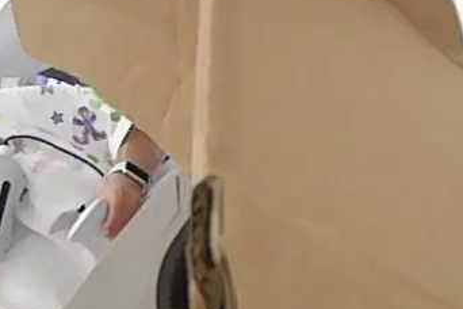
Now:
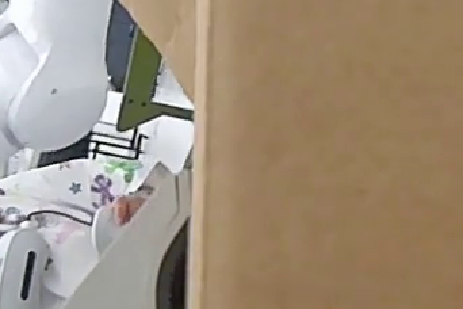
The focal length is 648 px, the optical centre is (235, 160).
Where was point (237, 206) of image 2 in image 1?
moved
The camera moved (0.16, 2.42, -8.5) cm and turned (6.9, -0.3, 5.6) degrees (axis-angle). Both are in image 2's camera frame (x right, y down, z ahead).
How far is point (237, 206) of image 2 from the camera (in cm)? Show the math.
In image 1: it moved, so can't triangulate
Estimated depth ≈ 6.7 cm
